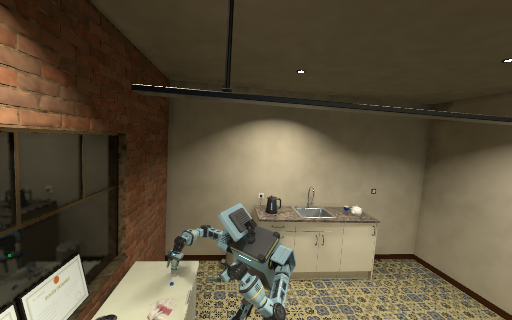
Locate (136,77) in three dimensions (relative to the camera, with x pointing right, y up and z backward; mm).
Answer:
(-1110, 766, -2035)

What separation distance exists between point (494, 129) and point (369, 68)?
2.069 m

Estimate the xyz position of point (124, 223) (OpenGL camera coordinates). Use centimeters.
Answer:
(-118.6, -57.3, -197.6)

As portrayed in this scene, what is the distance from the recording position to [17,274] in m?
1.036

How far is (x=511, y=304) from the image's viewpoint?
2.541 metres

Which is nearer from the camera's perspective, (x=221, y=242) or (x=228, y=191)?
(x=221, y=242)

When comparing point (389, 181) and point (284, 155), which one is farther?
point (389, 181)

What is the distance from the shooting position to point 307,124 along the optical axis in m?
3.427

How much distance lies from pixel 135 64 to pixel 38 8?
3.376 ft

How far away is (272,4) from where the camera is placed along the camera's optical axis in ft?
4.123

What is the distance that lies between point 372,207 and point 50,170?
4046 millimetres

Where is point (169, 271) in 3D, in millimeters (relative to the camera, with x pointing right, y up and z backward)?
(-764, -984, -1934)

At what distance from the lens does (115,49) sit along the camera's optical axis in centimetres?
165.1

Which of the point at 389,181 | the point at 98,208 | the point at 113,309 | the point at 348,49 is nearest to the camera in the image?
the point at 113,309

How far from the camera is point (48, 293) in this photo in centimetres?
119.3

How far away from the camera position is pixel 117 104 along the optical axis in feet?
5.632

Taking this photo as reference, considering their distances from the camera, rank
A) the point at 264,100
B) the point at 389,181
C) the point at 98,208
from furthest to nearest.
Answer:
the point at 389,181
the point at 98,208
the point at 264,100

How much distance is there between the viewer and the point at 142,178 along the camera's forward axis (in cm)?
230.0

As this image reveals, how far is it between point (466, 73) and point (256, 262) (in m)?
2.665

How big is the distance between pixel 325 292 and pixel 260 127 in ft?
7.964

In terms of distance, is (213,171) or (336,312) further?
(213,171)

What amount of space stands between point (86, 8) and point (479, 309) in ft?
16.066

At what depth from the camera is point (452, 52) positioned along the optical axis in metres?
1.720
